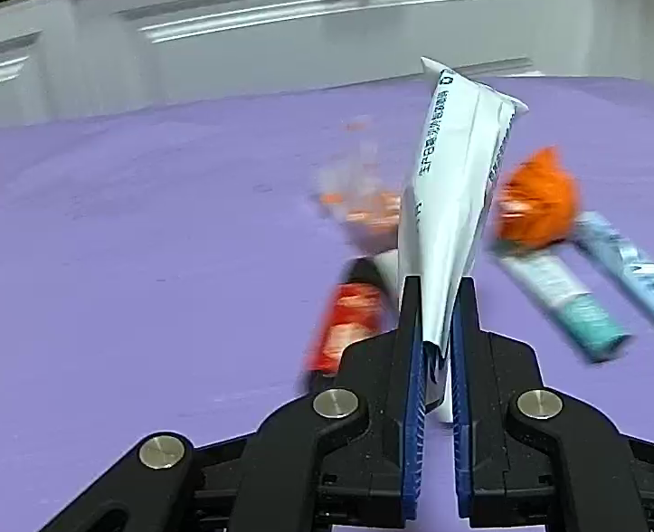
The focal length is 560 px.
From the camera's viewpoint, the closer of the white flattened tube at [456, 189] and the purple counter at [33, 299] is the white flattened tube.
The distance from the camera to the point at [404, 11] exceeds that to the point at [308, 482] by 26.0 inches.
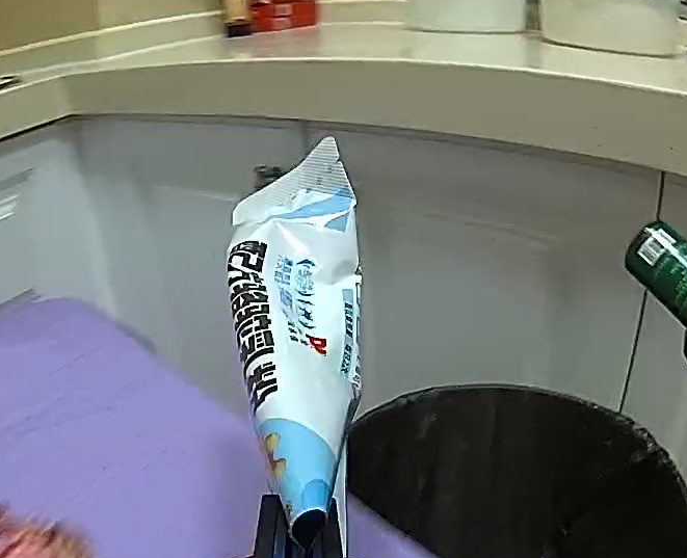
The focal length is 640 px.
From the camera's viewpoint, the closer of the round black-lined bin at [517, 510] and the point at [152, 49] is the round black-lined bin at [517, 510].
